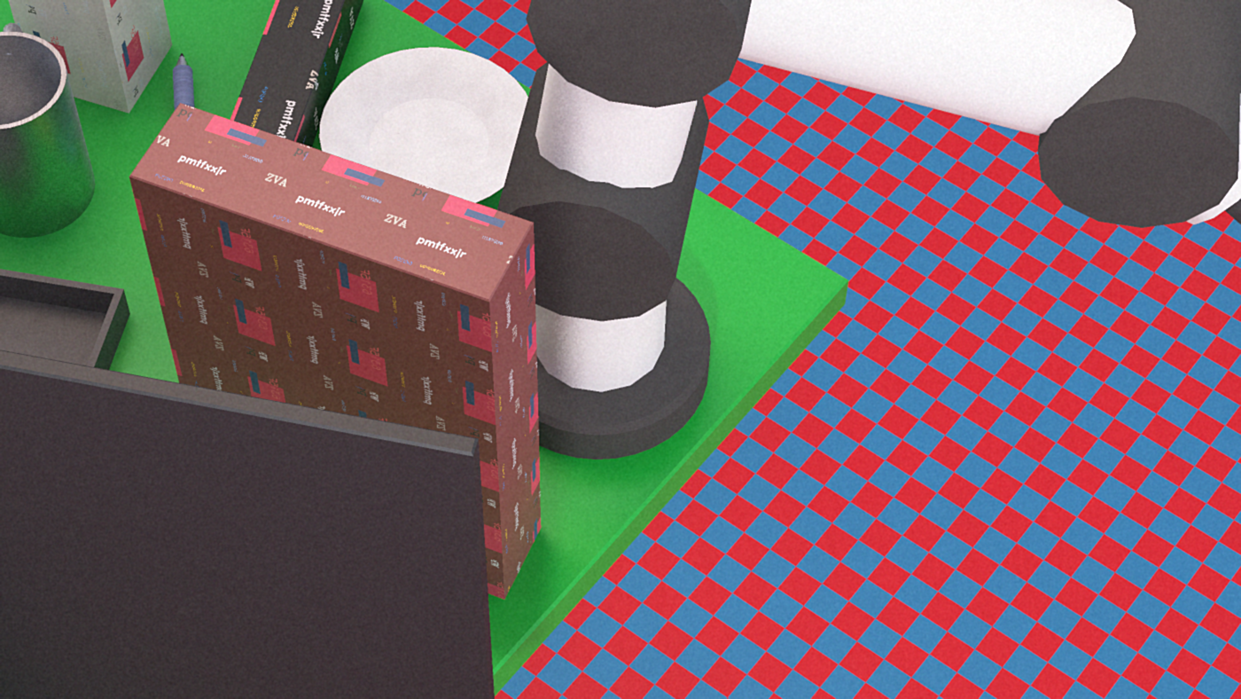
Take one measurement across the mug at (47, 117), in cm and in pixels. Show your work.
True size: about 12.4 cm
Opposite edges: (47, 42), (47, 233)
Size in the image = 233 - 42 = 191 px
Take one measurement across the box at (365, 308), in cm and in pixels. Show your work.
True size: about 26.4 cm
Opposite edges: (143, 157), (538, 426)
Size in the image = sqrt((538 - 143)^2 + (426 - 157)^2) = 478 px
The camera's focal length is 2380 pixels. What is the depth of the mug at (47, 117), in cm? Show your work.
Depth = focal length * true size / size in the image = 2380 * 12.4 / 191 = 154.5 cm
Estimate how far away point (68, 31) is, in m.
1.538
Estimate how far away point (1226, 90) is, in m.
1.236
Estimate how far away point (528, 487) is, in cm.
134.5
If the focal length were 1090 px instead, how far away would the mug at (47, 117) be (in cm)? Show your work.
Depth = focal length * true size / size in the image = 1090 * 12.4 / 191 = 70.8 cm
